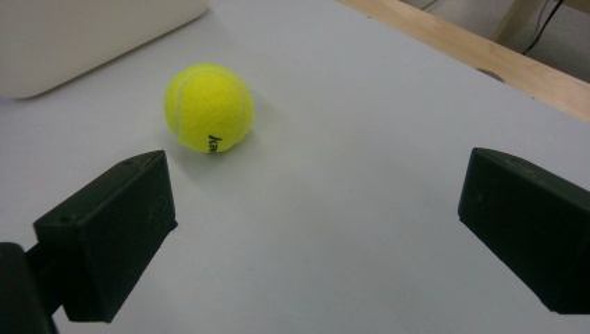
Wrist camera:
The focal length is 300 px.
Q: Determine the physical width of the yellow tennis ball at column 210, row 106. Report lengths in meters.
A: Approx. 0.061m.
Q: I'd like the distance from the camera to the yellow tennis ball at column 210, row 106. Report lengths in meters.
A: Approx. 0.204m.
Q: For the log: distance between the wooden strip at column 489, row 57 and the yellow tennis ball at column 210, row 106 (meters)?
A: Approx. 0.344m.
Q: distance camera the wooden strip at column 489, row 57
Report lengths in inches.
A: Approx. 14.3in.
